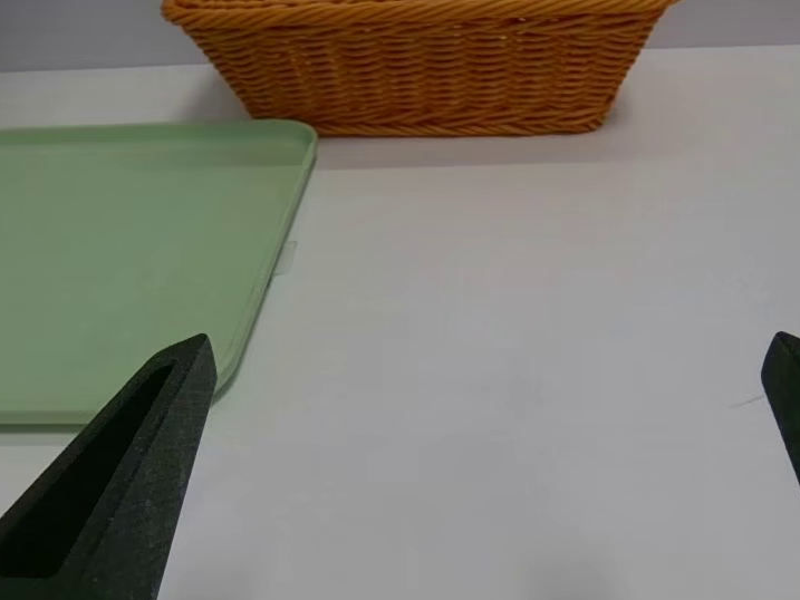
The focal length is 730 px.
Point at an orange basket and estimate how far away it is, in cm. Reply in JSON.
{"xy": [431, 64], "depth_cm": 41.3}
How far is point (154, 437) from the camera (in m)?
0.094
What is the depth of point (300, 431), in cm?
26.7
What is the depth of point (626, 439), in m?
0.256
